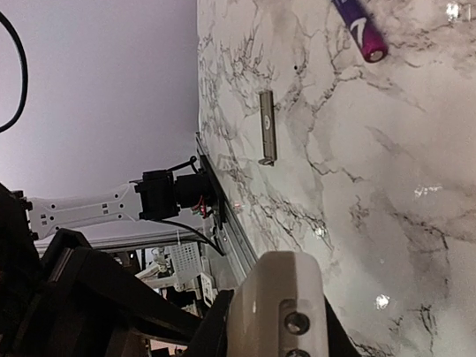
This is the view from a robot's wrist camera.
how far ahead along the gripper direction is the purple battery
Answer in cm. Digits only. 5.7
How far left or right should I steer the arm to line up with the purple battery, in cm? right by 3.9
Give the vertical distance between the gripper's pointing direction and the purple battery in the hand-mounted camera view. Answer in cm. up by 7.9
